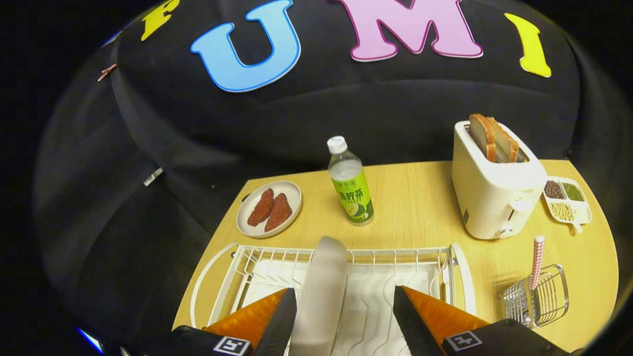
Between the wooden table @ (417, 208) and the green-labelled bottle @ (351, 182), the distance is 7.2 inches.
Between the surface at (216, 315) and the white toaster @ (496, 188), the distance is 20.1 inches.
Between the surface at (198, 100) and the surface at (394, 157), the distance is 26.3 inches.
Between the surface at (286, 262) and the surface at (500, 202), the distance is 16.0 inches.
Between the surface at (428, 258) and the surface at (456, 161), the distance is 9.4 inches.
